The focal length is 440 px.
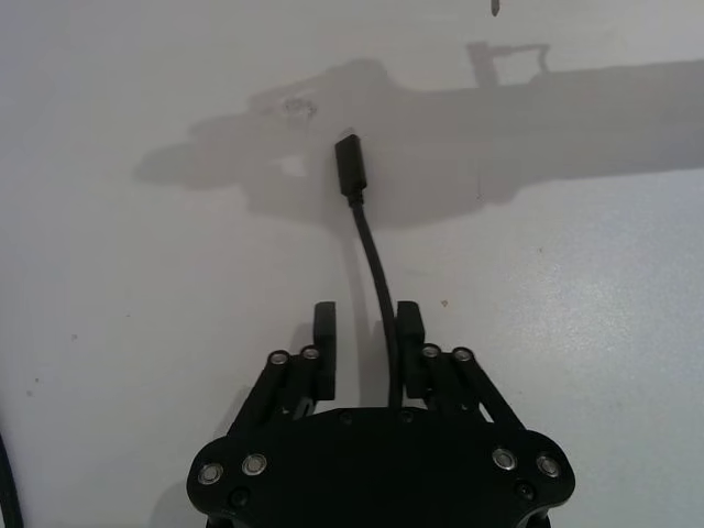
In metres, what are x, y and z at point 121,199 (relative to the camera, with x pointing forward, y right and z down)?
(0.209, -0.113, -0.028)

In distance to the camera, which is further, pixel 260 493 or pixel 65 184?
pixel 65 184

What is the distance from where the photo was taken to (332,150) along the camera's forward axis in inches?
9.17

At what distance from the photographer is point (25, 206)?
20.2 centimetres

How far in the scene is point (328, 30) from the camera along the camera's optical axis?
26.7 cm

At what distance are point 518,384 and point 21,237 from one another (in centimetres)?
23.0

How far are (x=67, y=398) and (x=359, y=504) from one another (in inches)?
5.26

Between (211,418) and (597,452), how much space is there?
15.5 cm

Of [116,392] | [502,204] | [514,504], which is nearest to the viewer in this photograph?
[514,504]

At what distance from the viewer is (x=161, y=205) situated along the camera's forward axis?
0.210 meters

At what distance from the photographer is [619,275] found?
205 mm

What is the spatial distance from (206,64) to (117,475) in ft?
0.720

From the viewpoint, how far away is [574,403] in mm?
181

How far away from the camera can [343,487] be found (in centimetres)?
9.4

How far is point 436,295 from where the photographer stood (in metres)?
0.198

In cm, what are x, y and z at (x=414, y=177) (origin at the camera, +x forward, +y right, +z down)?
(22.3, 3.1, -4.1)

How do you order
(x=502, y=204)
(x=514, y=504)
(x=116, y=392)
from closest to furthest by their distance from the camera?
(x=514, y=504) < (x=116, y=392) < (x=502, y=204)

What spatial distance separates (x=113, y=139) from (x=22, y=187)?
48mm

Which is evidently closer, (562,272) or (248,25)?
(562,272)

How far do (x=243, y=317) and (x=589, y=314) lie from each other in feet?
0.514

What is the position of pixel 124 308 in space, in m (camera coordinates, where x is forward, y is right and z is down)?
(0.185, -0.098, 0.022)

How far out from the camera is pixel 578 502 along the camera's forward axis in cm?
16.4
